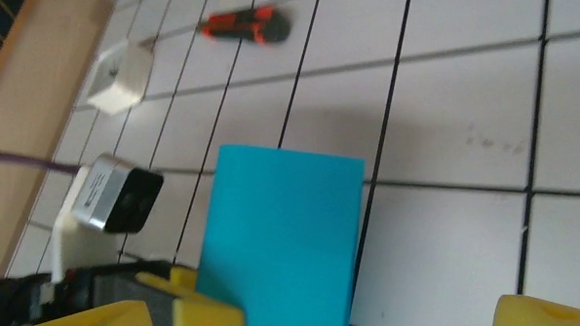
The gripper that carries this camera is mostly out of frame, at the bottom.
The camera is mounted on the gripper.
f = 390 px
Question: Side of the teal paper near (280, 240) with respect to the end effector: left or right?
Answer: Confirmed: left.

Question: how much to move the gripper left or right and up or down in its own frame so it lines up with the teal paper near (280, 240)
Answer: Move the gripper 0.8in to the left and 2.0in down.

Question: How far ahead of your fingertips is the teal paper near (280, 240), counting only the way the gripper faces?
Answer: 4.0in.

